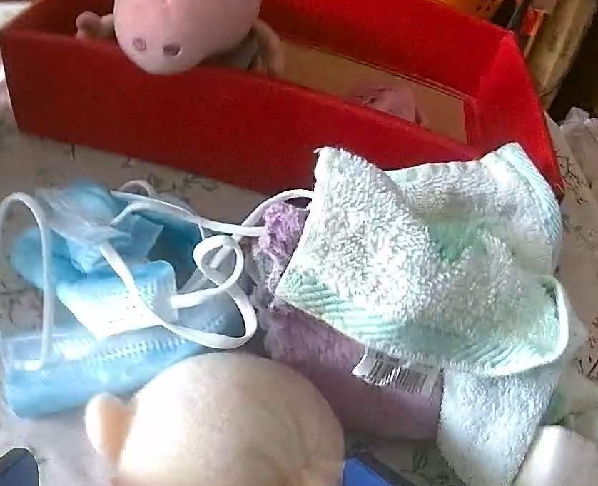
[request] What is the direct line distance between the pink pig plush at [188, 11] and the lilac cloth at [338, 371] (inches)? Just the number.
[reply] 5.5
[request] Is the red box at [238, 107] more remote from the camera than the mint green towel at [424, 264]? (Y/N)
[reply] Y
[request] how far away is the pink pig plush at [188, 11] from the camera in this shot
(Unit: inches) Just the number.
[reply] 7.3
